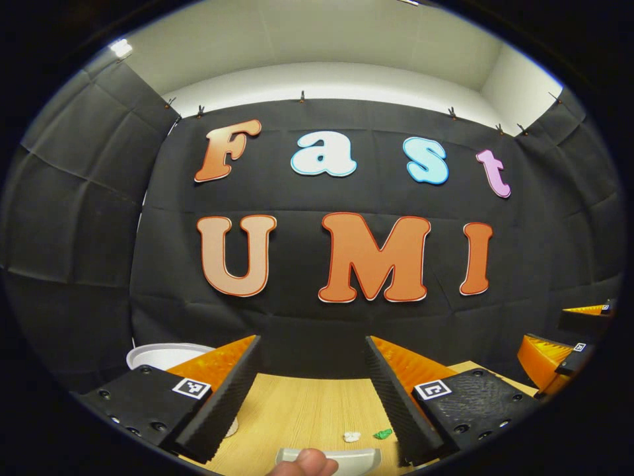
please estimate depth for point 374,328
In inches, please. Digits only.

20.2

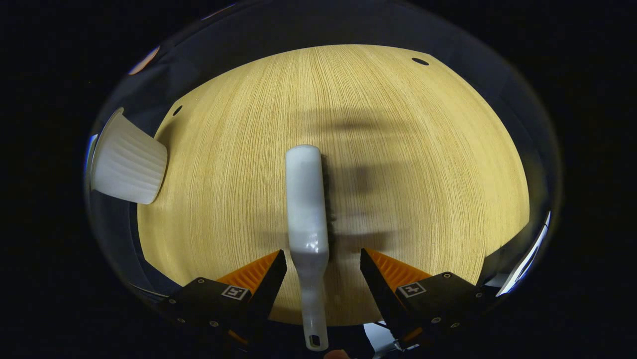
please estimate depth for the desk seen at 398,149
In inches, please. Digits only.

7.6

